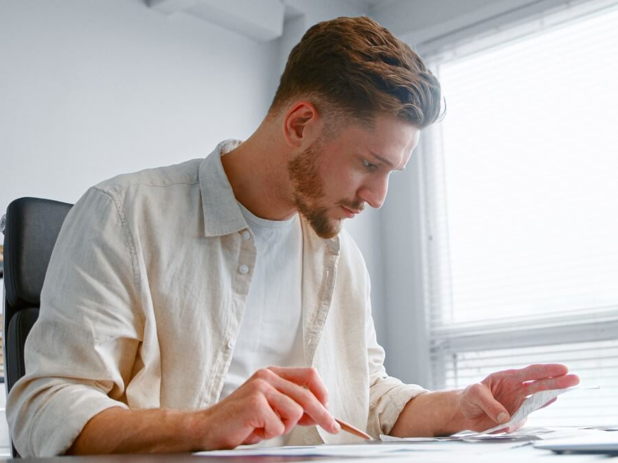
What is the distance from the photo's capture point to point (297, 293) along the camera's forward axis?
1.39m

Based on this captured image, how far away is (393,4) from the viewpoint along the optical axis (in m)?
3.89

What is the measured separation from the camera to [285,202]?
1373 mm

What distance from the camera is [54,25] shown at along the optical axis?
3.12m

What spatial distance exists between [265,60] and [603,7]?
1.62 metres

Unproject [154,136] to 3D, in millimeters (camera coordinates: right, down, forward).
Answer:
(-675, -413, 3345)

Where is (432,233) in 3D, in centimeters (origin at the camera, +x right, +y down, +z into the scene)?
(58, 1, 359)

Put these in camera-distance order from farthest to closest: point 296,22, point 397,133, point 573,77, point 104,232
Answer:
point 296,22
point 573,77
point 397,133
point 104,232

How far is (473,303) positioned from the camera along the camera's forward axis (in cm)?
339

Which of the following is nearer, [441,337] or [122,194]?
[122,194]

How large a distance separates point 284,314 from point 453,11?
2.61m

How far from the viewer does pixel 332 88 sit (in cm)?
133

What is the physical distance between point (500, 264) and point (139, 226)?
7.92 ft

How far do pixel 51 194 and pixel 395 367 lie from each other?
172 centimetres

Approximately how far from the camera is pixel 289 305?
4.49 feet

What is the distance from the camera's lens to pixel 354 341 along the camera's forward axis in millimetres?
1460

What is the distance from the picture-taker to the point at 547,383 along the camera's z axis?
112cm

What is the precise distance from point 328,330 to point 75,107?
2.08 m

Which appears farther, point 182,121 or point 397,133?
point 182,121

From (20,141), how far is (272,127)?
1871 mm

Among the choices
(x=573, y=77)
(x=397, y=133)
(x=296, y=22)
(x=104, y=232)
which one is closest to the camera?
(x=104, y=232)

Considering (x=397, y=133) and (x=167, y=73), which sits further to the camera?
(x=167, y=73)

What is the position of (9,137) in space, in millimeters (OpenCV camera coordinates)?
(-1140, -358, 2923)
